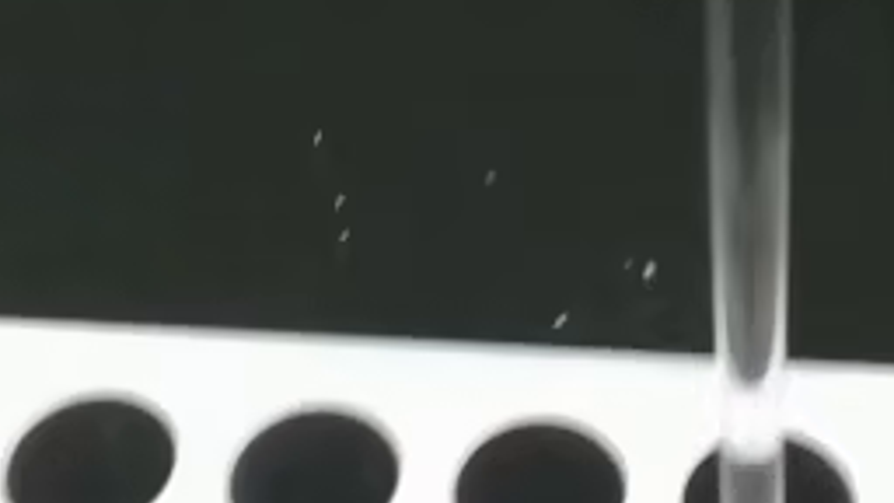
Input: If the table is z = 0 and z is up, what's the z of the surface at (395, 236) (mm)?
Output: Roughly 0 millimeters.
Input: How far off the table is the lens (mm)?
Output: Roughly 322 millimeters.
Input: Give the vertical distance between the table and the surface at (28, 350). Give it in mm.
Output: Roughly 89 millimeters.
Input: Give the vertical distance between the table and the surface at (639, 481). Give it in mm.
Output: Roughly 89 millimeters.
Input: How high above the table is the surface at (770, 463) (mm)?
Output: Roughly 90 millimeters.
